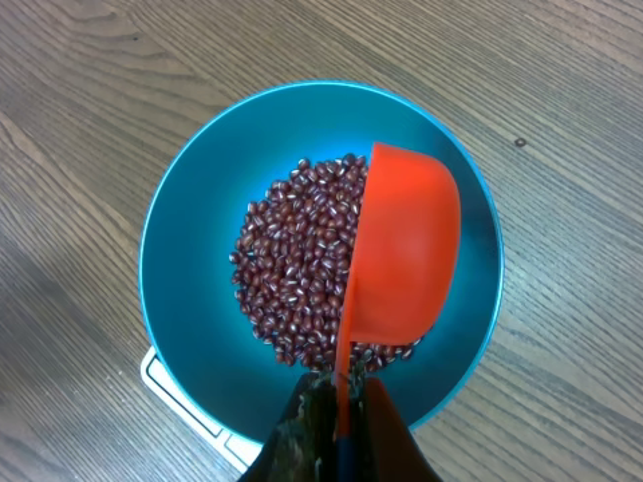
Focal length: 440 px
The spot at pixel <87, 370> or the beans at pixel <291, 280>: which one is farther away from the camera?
spot at pixel <87, 370>
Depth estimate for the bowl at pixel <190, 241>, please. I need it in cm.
23.6
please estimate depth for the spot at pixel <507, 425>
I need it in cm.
25.9
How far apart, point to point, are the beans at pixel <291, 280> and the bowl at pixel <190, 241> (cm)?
5.7
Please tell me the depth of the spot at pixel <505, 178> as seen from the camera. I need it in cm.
27.3
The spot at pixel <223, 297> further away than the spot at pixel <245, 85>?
Nope.
